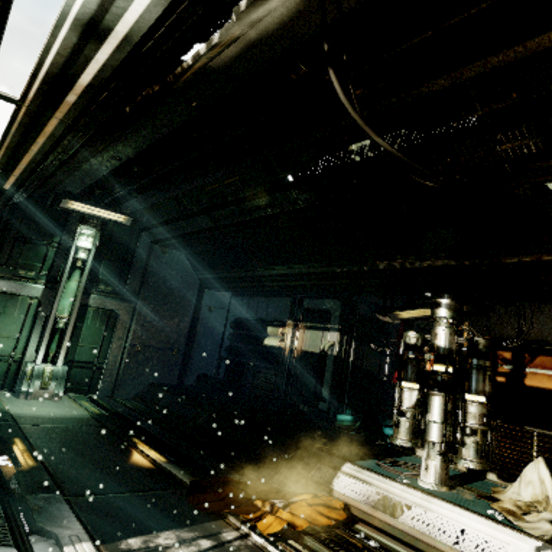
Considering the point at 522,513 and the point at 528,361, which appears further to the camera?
the point at 528,361

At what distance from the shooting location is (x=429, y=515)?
556cm

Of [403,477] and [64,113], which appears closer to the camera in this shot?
[64,113]

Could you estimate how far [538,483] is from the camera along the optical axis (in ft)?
18.6

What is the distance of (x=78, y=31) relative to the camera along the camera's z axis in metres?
3.70

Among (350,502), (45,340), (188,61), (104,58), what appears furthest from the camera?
(45,340)

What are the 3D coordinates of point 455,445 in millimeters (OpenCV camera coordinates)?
(2426, 2224, 6255)

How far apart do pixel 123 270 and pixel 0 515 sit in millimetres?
8572

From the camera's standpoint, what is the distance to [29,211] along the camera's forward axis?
39.2 feet

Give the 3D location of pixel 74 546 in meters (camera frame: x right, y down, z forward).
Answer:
(-1.64, 2.22, 4.50)

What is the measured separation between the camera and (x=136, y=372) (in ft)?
43.7

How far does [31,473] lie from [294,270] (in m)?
5.62

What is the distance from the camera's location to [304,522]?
539 cm

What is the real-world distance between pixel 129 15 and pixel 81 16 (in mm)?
420

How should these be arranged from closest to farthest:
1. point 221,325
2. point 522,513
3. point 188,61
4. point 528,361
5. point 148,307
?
point 188,61, point 522,513, point 528,361, point 148,307, point 221,325

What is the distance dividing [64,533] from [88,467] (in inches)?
89.7

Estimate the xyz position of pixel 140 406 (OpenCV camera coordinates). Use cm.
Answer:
(-315, 304, 1223)

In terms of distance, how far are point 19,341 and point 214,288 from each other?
4700mm

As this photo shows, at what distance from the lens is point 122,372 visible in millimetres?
13131

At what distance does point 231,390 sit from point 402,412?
20.9ft

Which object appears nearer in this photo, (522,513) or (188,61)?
(188,61)

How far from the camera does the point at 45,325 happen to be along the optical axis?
11915 millimetres

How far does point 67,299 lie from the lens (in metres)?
12.0
